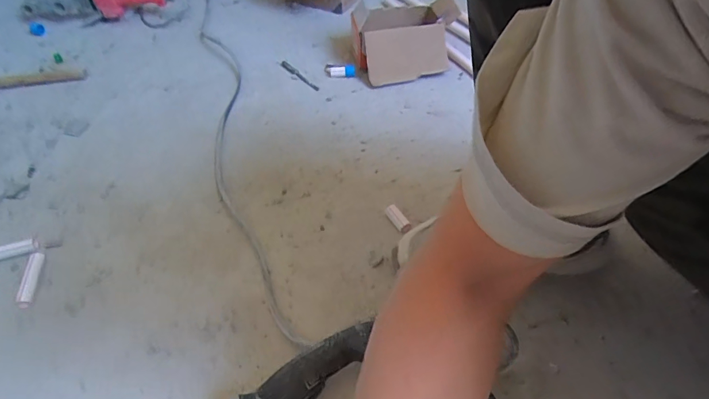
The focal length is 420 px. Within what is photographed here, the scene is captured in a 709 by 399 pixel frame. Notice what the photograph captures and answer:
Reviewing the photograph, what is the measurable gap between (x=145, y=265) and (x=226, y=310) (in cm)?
15.5

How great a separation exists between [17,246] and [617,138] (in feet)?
2.498

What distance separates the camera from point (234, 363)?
0.521m

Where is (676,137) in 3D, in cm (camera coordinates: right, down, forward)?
(14.3, -2.8, 18.7)

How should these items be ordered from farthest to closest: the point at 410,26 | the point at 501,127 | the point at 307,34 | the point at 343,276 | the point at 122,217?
the point at 307,34, the point at 410,26, the point at 122,217, the point at 343,276, the point at 501,127

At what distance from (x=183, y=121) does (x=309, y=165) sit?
0.312 metres

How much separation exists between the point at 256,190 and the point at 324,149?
0.495ft

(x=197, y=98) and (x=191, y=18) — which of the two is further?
(x=191, y=18)

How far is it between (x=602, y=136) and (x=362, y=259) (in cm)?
44.1

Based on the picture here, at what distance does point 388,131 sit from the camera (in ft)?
2.578

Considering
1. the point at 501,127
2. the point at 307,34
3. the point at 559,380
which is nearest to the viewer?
the point at 501,127

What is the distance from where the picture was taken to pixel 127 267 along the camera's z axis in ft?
2.011

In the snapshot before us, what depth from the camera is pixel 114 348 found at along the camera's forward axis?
536mm

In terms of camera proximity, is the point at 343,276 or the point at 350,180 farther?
the point at 350,180

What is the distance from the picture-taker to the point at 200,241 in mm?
642

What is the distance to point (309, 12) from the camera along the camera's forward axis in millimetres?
1094

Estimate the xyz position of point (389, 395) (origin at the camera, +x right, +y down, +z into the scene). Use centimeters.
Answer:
(2.1, 11.6, 24.9)

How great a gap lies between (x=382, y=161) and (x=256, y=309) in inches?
12.64

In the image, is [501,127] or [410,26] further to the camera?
[410,26]

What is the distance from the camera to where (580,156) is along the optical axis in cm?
20.0

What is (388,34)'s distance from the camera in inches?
33.13

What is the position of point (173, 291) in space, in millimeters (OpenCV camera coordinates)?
(-254, 129, 587)

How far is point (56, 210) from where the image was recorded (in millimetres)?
686
